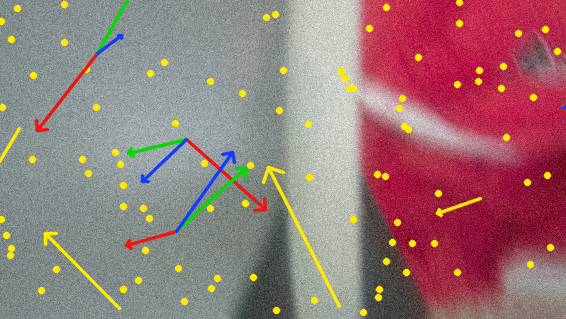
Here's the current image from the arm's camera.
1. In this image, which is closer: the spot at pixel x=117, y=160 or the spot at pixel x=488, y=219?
spot at pixel x=488, y=219
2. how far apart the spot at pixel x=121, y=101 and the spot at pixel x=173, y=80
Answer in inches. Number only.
1.3
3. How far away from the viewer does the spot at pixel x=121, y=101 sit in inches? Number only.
8.3
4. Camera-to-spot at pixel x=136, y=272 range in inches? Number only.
8.9
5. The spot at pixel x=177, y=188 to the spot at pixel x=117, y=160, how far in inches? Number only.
1.5
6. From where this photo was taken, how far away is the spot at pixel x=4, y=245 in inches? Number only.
8.7
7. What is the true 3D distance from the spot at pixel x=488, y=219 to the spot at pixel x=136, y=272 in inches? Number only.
8.3
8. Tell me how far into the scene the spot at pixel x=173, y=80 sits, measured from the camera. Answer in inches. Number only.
8.3
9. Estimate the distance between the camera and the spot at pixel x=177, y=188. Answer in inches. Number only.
8.6
